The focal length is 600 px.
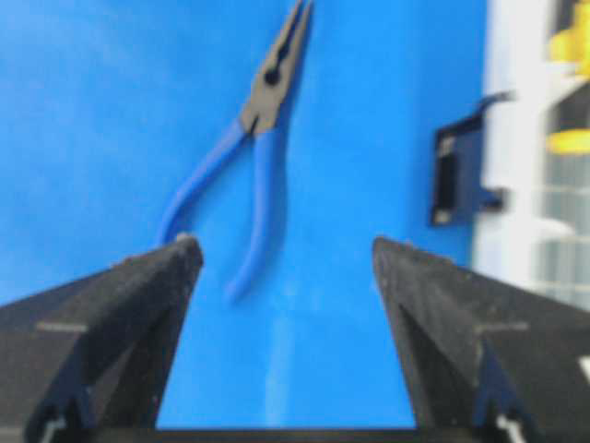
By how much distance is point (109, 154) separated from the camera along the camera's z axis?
30.7 centimetres

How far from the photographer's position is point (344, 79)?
29.8 cm

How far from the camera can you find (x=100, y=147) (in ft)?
1.009

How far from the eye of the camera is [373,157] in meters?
0.293

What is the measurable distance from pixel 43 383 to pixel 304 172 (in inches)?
8.97

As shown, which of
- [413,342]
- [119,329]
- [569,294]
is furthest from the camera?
[569,294]

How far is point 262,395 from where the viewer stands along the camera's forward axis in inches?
11.35

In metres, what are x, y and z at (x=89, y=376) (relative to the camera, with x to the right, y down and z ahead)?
(-0.028, 0.020, 0.082)

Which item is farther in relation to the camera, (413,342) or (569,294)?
(569,294)

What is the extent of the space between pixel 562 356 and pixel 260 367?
0.719 ft

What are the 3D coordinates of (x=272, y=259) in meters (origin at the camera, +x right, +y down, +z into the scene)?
(-0.009, 0.015, 0.294)

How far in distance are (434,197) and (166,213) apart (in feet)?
0.428

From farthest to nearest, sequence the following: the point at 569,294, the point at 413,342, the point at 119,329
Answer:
the point at 569,294, the point at 413,342, the point at 119,329

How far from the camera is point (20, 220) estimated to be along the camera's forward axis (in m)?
0.308

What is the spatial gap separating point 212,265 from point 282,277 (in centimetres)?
3.5

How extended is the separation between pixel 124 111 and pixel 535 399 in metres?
0.270

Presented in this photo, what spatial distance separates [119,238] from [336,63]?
0.459ft

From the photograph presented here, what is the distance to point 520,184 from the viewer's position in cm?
22.1

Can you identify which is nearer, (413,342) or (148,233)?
(413,342)

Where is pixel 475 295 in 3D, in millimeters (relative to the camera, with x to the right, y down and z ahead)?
(32, 12, 106)

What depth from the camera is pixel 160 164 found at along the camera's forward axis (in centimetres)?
30.4

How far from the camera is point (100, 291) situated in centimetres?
10.2

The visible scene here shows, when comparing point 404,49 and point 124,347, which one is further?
point 404,49
